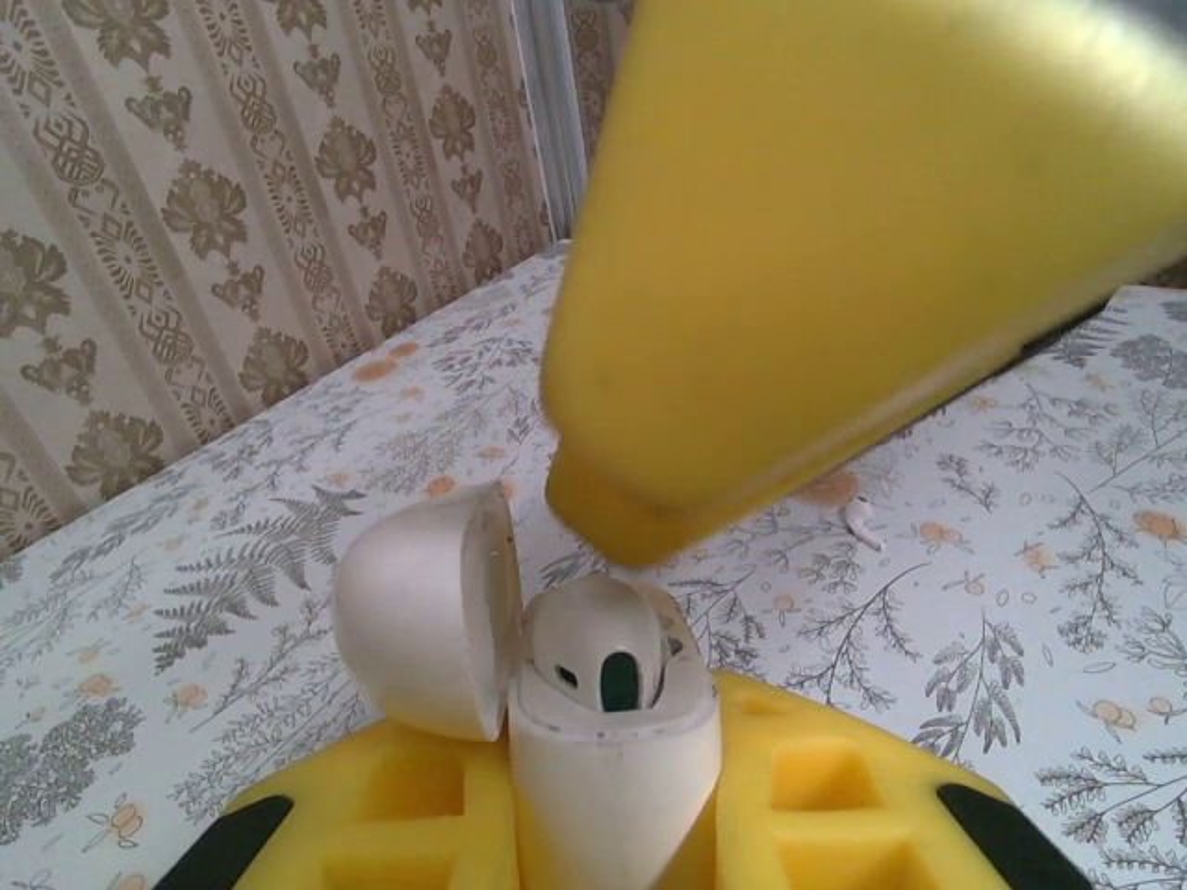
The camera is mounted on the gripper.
> Suppose a robot labels objects in order along a horizontal pass, and the lid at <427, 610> gets a later label than the earbud at <859, 510>. Did it start at the left or right?
Right.
> Filling the blank in 'the lid is to the ___ of the earbud at <859, 510>', which word makes it true, right or left?
Left.
